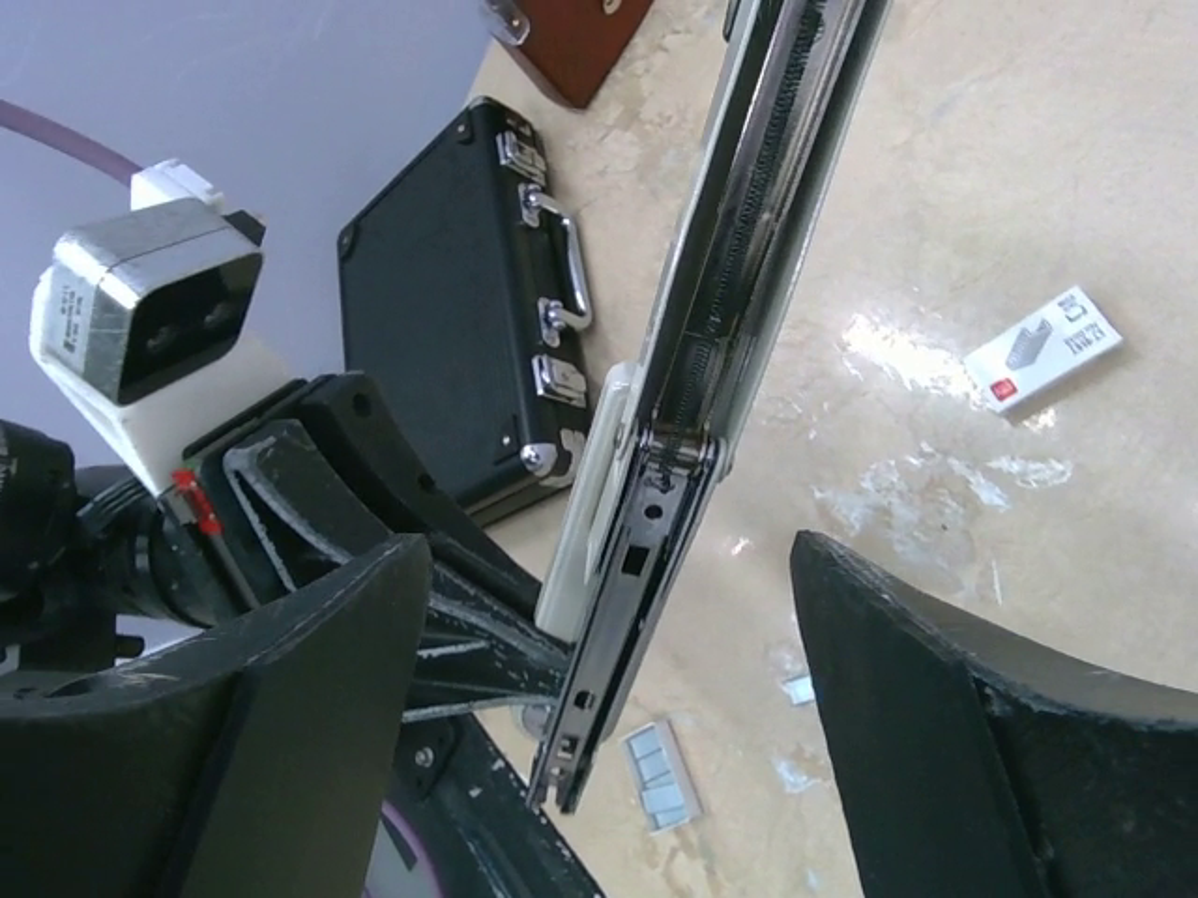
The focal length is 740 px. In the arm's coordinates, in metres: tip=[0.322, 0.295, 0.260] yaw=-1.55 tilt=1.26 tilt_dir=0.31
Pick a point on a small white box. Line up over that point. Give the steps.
Small white box: at (1067, 332)
Spot straight below the gripper: (673, 560)
Error right in the image: about 0.059 m
Error up in the image: about 0.110 m
Image right, in the arm's axes = (cos(yaw), sin(yaw)) = (cos(-1.55), sin(-1.55)) = (0.021, -1.000)
Image up, in the arm's axes = (-sin(yaw), cos(yaw)) = (1.000, 0.021)
Move = error right * image right + error up * image up = 0.059 * (0.021, -1.000) + 0.110 * (1.000, 0.021) = (0.111, -0.057) m
New position = tip + move = (0.322, 0.295) + (0.111, -0.057) = (0.433, 0.238) m
Distance to move = sqrt(0.111^2 + (-0.057)^2) = 0.125 m
Lined up already (within 0.02 m)? 0.125 >= 0.02, so no
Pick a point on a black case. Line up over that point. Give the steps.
Black case: at (459, 260)
Spot straight below the gripper: (673, 560)
Error right in the image: about -0.284 m
Error up in the image: about 0.248 m
Image right, in the arm's axes = (cos(yaw), sin(yaw)) = (cos(-1.55), sin(-1.55)) = (0.021, -1.000)
Image up, in the arm's axes = (-sin(yaw), cos(yaw)) = (1.000, 0.021)
Move = error right * image right + error up * image up = -0.284 * (0.021, -1.000) + 0.248 * (1.000, 0.021) = (0.242, 0.289) m
New position = tip + move = (0.322, 0.295) + (0.242, 0.289) = (0.564, 0.584) m
Distance to move = sqrt(0.242^2 + 0.289^2) = 0.377 m
Lined up already (within 0.02 m)? 0.377 >= 0.02, so no
